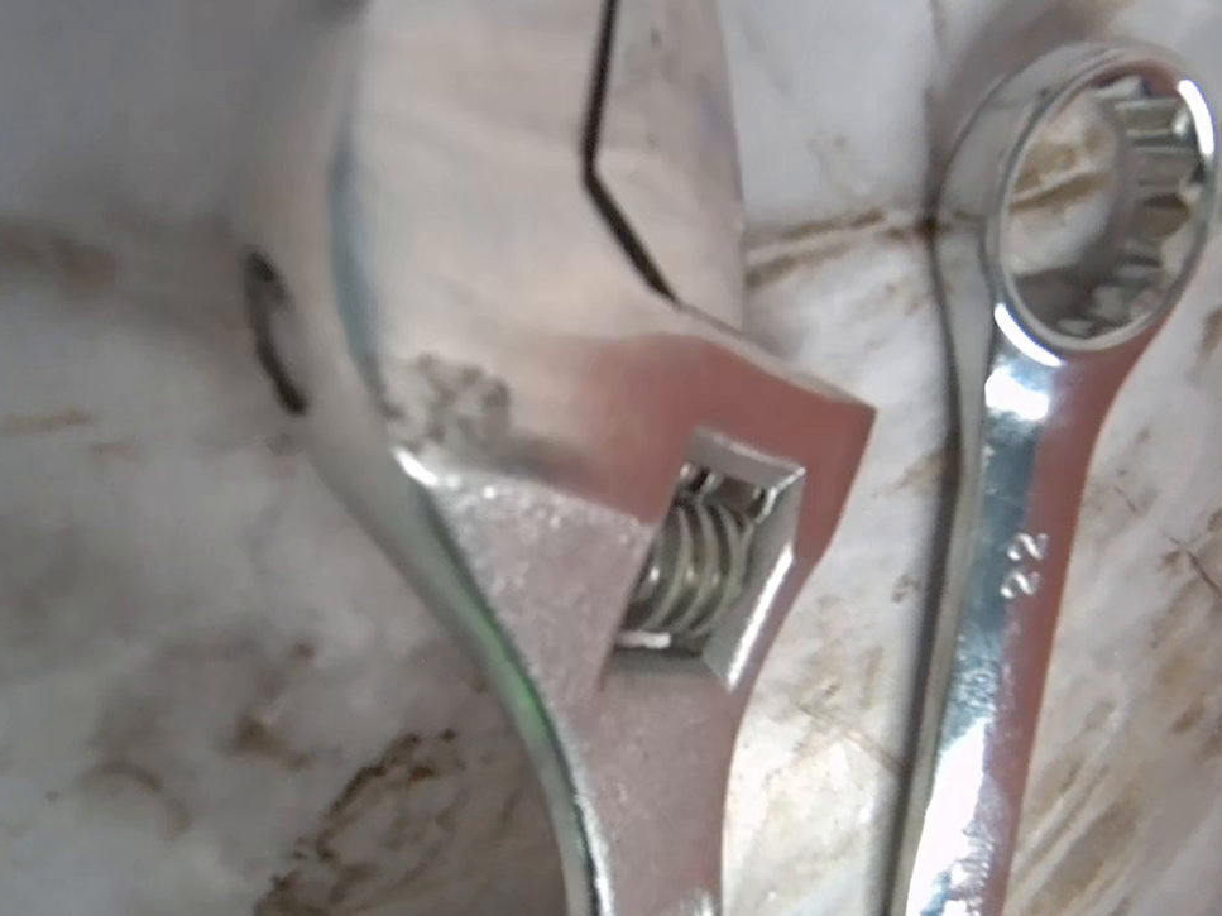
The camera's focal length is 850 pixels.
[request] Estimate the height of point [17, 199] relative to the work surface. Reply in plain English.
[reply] Point [17, 199] is 0 centimetres above the work surface.
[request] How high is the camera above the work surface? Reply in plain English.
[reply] The lens's height over the work surface is 9 centimetres.
